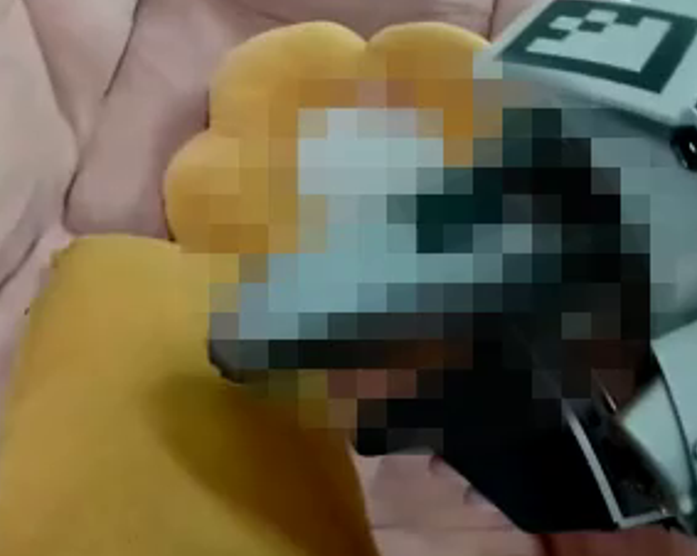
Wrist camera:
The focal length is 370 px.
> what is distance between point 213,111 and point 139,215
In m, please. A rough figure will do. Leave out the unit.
0.11
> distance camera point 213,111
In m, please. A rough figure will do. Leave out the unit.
0.31
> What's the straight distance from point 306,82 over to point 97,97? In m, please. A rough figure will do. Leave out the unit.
0.17
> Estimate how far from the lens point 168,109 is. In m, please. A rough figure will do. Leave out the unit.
0.31
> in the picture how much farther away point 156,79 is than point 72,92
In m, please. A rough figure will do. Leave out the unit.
0.05
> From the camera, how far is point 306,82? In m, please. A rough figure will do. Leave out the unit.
0.29
